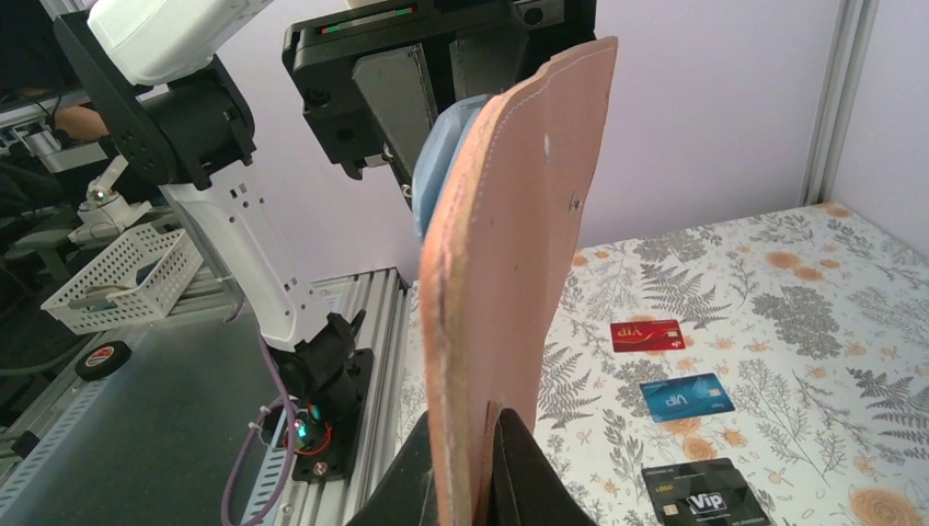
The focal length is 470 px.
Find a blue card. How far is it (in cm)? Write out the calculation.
Position in the image: (685, 397)
Edges: (646, 403), (724, 391)
Size in the image = sqrt((724 - 646)**2 + (403 - 391)**2) = 79 px
Physical size ~ 8.5 cm
Depth = focal length * physical size / size in the image = 470 * 8.5 / 79 = 50.6 cm
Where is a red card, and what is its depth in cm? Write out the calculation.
Position in the image: (637, 334)
Edges: (613, 337), (681, 334)
Size in the image = sqrt((681 - 613)**2 + (337 - 334)**2) = 68 px
Physical size ~ 8.3 cm
Depth = focal length * physical size / size in the image = 470 * 8.3 / 68 = 57.4 cm
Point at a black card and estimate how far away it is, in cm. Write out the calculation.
Position in the image: (701, 495)
Edges: (650, 492), (750, 492)
Size in the image = 750 - 650 = 100 px
Physical size ~ 8.8 cm
Depth = focal length * physical size / size in the image = 470 * 8.8 / 100 = 41.4 cm
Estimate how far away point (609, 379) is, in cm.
55.9
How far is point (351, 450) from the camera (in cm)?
54.2
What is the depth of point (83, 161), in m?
0.794
